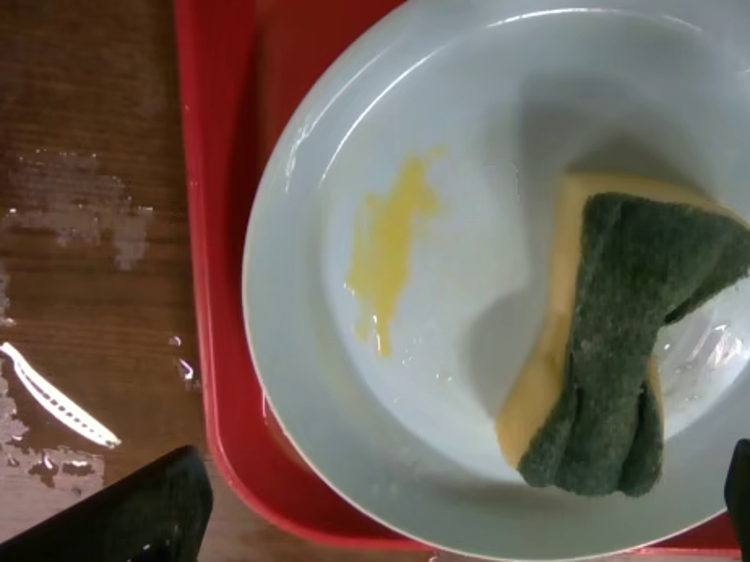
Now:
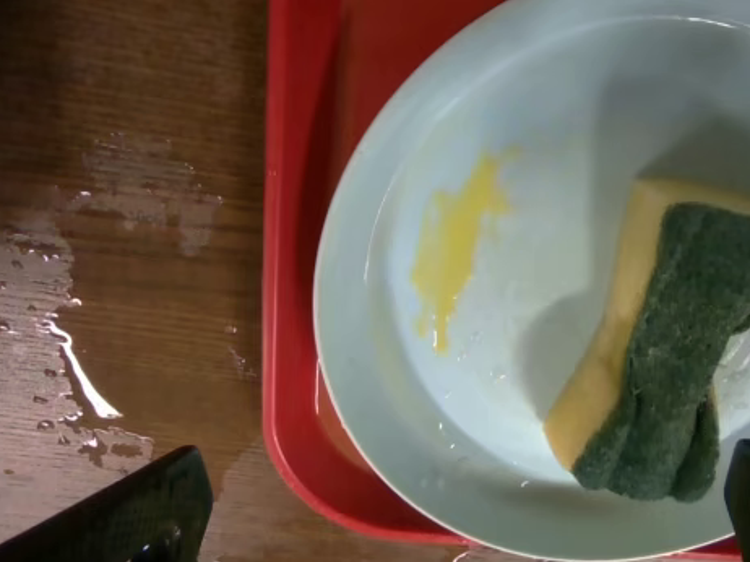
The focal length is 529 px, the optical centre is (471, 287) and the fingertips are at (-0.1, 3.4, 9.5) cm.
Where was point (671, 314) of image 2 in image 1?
[601, 306]
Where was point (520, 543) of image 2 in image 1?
[478, 545]
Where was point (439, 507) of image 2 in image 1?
[392, 512]
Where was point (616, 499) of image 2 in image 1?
[566, 496]
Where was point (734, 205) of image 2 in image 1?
[655, 194]
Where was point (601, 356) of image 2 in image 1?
[544, 353]
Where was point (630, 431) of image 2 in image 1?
[573, 426]
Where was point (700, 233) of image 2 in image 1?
[620, 222]
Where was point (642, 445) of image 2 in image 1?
[584, 440]
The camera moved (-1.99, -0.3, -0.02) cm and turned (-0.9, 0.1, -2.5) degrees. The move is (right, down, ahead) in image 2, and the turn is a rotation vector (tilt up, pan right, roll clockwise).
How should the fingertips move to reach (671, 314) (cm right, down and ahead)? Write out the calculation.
Same point in image 1: (601, 306)
Lens distortion: small
Without the rotation = (601, 306) rotated by (0.9, -0.1, 2.5) degrees = (599, 303)
Disparity in x = 599 − 671 = -72 px
Pixels from centre = 599 − 471 = 128 px
Depth = (focal length × move right − pixels from centre × move ahead) ÷ disparity = (529 × (-1.99) − 128 × (-0.02)) ÷ (-72) = (-1052.71 − (-2.56)) ÷ (-72) = -1050.15 ÷ (-72) = 14.6 cm
Right of the camera = (x − centre x) × depth ÷ focal length = (671 − 471) × 14.6 ÷ 529 = 5.5 cm
Down from the camera = (y − centre y) × depth ÷ focal length = (314 − 287) × 14.6 ÷ 529 = 0.7 cm
From the fingertips = (right, down, depth) − fingertips = (5.5, 0.7, 14.6) − (-0.1, 3.4, 9.5) = (5.6, -2.7, 5.1) cm
Would the fingertips close on that exact spot? no
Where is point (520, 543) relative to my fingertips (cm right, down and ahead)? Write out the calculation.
Same point in image 1: (478, 545)
Lens distortion: small
Without the rotation = (478, 545) rotated by (0.9, -0.1, 2.5) degrees = (466, 535)
Disparity in x = 466 − 520 = -54 px
Pixels from centre = 466 − 471 = -5 px
Depth = (focal length × move right − pixels from centre × move ahead) ÷ disparity = (529 × (-1.99) − (-5) × (-0.02)) ÷ (-54) = (-1052.71 − 0.1) ÷ (-54) = -1052.81 ÷ (-54) = 19.5 cm
Right of the camera = (x − centre x) × depth ÷ focal length = (520 − 471) × 19.5 ÷ 529 = 1.8 cm
Down from the camera = (y − centre y) × depth ÷ focal length = (543 − 287) × 19.5 ÷ 529 = 9.4 cm
From the fingertips = (right, down, depth) − fingertips = (1.8, 9.4, 19.5) − (-0.1, 3.4, 9.5) = (1.9, 6.0, 10.0) cm
Would the fingertips close on that exact spot? no
